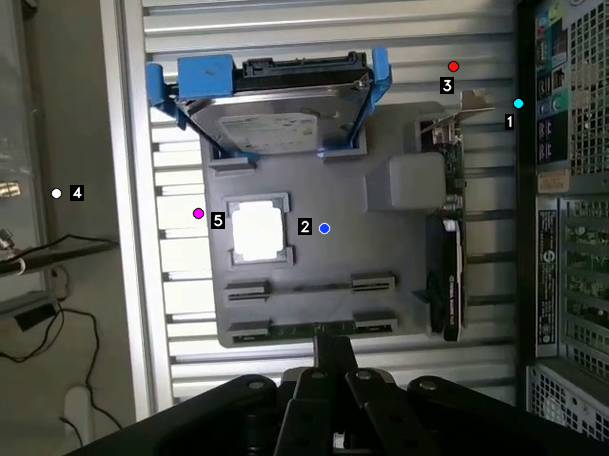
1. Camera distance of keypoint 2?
0.334 meters
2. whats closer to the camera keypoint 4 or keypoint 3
Keypoint 3
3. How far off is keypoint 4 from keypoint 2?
1.166 meters
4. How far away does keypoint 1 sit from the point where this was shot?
0.317 meters
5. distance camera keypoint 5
0.342 meters
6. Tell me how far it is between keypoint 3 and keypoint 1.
0.065 meters
